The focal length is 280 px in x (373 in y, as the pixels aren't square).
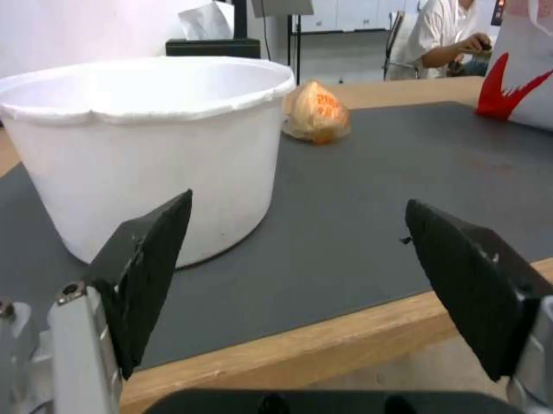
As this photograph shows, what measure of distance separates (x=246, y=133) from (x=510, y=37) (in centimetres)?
52.2

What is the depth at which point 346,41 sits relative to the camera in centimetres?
301.6

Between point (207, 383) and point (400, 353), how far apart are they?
0.406 feet

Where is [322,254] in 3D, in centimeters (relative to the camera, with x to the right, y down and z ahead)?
(3.6, 2.7, 22.0)

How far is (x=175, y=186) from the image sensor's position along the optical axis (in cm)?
16.4

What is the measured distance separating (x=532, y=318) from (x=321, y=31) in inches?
119.01

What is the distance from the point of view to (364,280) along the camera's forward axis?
0.198 m

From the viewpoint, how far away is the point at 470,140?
0.419m

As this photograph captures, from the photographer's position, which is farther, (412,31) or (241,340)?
(412,31)

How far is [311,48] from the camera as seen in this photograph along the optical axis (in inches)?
115.88

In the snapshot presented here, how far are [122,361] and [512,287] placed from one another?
0.361 feet

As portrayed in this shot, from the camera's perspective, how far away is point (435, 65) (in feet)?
6.392

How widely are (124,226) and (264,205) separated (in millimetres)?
148

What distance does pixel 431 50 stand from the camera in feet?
6.410

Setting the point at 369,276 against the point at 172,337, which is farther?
the point at 369,276

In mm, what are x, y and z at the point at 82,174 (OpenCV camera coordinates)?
(-109, -14, 156)

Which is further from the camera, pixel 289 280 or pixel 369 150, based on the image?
pixel 369 150

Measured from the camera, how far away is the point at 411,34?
2.172 m

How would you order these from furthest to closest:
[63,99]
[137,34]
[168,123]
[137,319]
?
[137,34] > [63,99] > [168,123] > [137,319]

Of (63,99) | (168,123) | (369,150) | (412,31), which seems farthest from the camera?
(412,31)

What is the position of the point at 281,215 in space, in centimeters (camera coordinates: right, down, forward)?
(0.5, 0.5, 26.1)

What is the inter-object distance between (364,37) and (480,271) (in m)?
3.413

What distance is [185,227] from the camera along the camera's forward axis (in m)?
0.123
